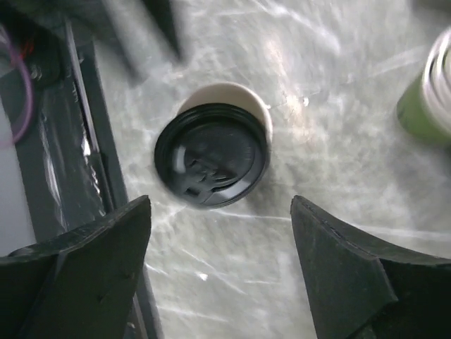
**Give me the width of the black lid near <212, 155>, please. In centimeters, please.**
about 8.7 cm

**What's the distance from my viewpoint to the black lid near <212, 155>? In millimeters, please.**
about 226 mm

